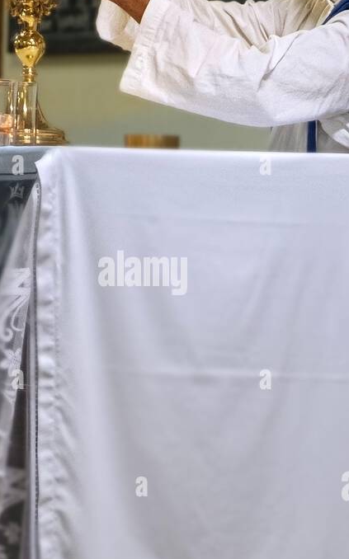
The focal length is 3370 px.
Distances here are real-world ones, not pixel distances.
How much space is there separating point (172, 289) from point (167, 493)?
27 centimetres

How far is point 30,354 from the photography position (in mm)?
4401

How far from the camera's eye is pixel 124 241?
441 centimetres

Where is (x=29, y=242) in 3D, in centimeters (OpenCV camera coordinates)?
(-19, -5, 440)

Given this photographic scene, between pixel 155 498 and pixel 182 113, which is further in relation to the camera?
pixel 182 113

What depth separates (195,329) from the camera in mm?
4457

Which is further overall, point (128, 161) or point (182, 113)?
point (182, 113)

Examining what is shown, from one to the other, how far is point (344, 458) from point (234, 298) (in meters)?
0.26

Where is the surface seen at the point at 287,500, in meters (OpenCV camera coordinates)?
(0.15, 0.29, 4.47)

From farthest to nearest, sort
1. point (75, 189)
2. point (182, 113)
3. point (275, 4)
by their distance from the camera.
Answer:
point (182, 113)
point (275, 4)
point (75, 189)

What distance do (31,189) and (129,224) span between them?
0.14m

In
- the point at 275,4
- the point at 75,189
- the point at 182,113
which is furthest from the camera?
the point at 182,113

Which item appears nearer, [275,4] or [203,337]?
[203,337]

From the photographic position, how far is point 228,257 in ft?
14.7

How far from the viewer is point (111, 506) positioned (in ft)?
14.4

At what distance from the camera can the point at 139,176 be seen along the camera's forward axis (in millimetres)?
4412

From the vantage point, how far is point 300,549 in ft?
14.7

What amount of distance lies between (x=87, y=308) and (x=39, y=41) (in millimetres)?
973

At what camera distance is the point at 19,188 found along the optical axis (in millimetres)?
4555

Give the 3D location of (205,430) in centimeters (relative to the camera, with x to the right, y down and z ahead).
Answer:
(4, 20, 444)

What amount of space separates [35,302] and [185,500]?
0.33 m

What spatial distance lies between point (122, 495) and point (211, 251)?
1.15ft

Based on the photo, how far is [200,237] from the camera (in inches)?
176
